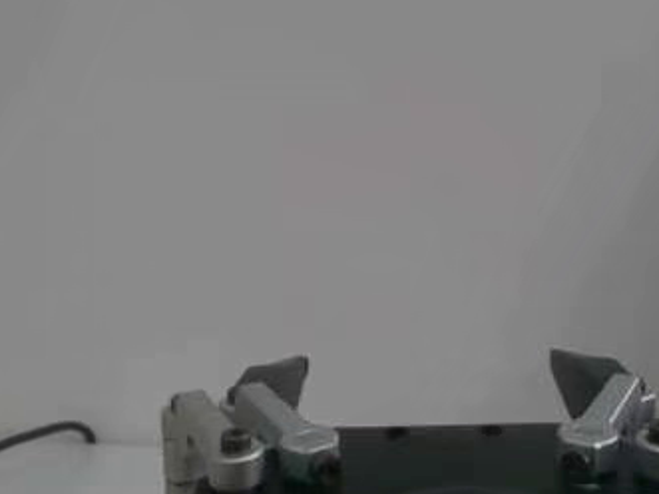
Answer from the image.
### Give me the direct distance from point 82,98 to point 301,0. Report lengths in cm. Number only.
20.1

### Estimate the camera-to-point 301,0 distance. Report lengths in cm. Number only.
57.1

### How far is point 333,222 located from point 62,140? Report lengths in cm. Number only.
23.5

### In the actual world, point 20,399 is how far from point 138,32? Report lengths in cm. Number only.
32.4

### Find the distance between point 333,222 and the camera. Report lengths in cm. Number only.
59.2

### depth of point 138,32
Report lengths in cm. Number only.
56.7

